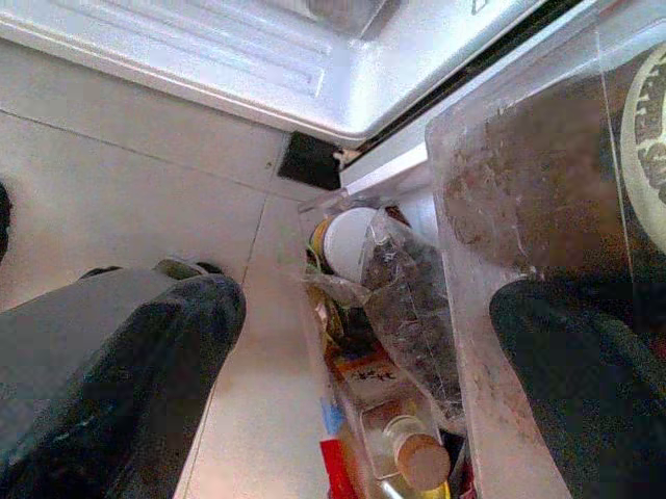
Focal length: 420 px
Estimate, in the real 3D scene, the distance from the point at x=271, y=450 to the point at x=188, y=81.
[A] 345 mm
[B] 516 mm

B

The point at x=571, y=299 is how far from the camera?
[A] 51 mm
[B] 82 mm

B

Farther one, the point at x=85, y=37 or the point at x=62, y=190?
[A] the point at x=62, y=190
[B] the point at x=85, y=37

A

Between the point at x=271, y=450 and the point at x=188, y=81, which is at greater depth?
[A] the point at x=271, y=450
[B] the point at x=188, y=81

A

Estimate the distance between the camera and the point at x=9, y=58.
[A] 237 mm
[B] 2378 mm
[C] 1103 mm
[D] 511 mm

D

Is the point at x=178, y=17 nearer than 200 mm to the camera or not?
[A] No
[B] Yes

A

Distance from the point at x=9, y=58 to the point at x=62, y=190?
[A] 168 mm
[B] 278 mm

A

